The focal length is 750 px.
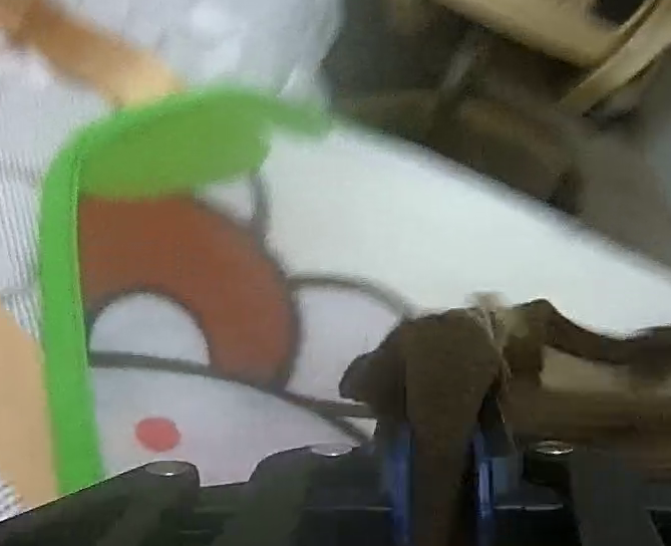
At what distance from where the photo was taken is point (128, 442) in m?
0.20

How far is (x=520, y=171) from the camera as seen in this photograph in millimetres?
1359

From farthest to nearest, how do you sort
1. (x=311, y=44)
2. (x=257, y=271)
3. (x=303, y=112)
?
(x=311, y=44), (x=303, y=112), (x=257, y=271)

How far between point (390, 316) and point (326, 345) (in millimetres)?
28

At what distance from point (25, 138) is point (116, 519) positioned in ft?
0.78

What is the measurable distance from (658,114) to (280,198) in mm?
1742

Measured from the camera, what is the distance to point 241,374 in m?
0.23

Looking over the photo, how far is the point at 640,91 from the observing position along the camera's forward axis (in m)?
1.84

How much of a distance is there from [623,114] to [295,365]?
185.3 centimetres

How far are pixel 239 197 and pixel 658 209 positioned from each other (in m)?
1.50

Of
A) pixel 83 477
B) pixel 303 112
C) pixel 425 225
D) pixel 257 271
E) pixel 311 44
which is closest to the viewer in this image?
pixel 83 477

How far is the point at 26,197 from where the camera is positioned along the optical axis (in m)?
0.27

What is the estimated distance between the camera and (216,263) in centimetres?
25.3

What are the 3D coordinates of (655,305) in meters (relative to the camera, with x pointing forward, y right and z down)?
(0.316, 0.142, 0.015)

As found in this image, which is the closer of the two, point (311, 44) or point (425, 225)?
point (425, 225)

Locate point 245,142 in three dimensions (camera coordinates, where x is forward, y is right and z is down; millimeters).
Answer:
(306, -37, -53)

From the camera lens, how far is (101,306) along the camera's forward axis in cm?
23.0

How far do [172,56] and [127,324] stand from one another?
0.18 metres

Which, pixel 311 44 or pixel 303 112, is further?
pixel 311 44

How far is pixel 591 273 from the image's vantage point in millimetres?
317

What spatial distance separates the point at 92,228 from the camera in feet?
0.82

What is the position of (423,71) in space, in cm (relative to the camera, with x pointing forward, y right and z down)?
(125.8, 14.7, -34.3)

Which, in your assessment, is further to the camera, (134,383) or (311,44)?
(311,44)
